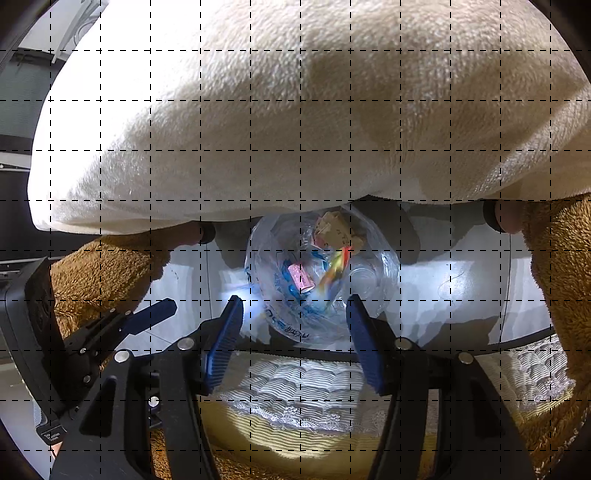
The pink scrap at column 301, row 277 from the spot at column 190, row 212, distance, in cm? Around 33.8cm, point to point.
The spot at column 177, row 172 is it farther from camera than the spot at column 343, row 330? No.
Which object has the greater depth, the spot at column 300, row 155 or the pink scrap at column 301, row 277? The pink scrap at column 301, row 277 is farther.
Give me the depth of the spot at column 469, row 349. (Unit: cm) It's 35.2cm away.
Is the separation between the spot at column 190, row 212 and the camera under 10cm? No.
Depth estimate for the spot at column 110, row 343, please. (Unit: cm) Depth: 13.1cm.
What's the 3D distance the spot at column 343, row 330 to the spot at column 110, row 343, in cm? Looks like 33.7cm.
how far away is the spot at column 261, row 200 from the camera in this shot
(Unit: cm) Looks like 15.2cm.
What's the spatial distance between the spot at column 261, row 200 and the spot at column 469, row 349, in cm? Approximately 53.3cm.
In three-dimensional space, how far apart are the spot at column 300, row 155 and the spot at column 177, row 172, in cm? Around 6.1cm.
